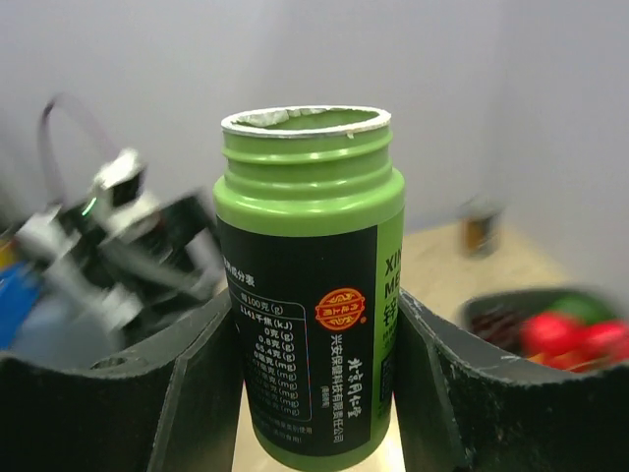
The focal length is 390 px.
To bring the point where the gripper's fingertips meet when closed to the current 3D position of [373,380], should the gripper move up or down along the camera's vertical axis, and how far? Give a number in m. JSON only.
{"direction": "down", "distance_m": 0.020}

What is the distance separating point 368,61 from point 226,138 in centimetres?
76.0

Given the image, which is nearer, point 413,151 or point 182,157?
point 182,157

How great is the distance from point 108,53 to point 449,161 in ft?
2.406

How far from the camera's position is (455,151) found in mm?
903

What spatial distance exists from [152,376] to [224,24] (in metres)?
0.758

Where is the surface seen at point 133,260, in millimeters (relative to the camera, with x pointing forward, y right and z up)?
(373, -183, -17)

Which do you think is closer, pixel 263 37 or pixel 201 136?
pixel 263 37

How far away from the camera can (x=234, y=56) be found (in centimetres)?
71.2

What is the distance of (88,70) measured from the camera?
682 millimetres

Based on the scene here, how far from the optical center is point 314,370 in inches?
3.86

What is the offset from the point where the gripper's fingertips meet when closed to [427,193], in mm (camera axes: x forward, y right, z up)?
(800, 259, 138)

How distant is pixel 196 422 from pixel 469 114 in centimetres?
91.4

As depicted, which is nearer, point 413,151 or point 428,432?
point 428,432

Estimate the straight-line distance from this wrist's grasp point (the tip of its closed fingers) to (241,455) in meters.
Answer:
0.518

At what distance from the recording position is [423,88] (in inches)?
31.87

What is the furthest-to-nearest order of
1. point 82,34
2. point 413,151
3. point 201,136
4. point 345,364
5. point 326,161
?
1. point 413,151
2. point 201,136
3. point 82,34
4. point 345,364
5. point 326,161

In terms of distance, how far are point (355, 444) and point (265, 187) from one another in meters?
0.081

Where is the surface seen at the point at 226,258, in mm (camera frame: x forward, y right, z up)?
(99, -24, -4)

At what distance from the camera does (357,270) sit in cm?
8.9

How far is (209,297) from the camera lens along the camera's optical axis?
384 mm

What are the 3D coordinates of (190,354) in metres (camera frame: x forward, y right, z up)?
(0.078, -0.027, -0.023)

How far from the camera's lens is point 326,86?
0.771m

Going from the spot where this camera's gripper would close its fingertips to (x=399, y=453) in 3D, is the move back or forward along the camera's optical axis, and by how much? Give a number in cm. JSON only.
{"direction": "forward", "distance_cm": 37.7}

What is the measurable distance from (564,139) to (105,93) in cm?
85.2

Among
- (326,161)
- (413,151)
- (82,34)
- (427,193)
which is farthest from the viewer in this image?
(427,193)

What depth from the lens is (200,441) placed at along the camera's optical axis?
0.081 metres
